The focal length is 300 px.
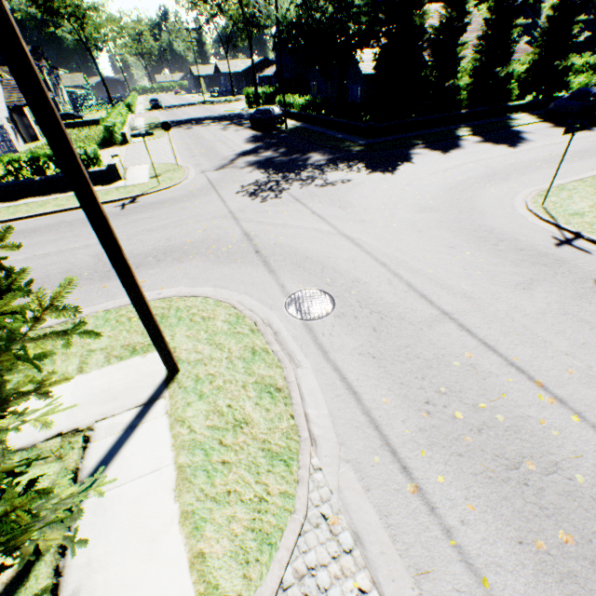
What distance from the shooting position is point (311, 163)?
53.9 ft

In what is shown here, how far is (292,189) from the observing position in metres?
13.2

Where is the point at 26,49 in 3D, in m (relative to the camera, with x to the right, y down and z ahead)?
(-2.41, -2.21, 2.65)

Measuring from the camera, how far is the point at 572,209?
939 centimetres

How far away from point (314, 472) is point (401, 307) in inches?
151

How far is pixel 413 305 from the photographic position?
6.44 meters

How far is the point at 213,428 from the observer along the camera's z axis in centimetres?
441

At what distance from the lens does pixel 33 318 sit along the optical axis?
261 cm

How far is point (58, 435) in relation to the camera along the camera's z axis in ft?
14.8

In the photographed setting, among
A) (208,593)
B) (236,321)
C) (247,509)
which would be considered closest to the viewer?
(208,593)

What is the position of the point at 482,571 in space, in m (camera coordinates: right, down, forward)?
(1.90, 2.81, 3.06)

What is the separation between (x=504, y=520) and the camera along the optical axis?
3.38 meters

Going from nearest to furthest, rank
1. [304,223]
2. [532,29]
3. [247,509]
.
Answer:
1. [247,509]
2. [304,223]
3. [532,29]

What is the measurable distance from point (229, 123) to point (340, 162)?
21.9 metres

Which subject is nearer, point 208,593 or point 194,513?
point 208,593

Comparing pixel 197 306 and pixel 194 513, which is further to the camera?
pixel 197 306

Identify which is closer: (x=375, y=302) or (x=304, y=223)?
(x=375, y=302)

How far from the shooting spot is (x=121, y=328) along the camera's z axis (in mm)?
6363

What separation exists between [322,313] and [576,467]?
4.40 metres

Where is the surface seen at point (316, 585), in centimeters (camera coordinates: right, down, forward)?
(19, 294, 305)

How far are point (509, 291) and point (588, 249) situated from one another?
129 inches

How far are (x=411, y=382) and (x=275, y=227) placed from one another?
691cm

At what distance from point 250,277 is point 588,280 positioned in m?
7.85
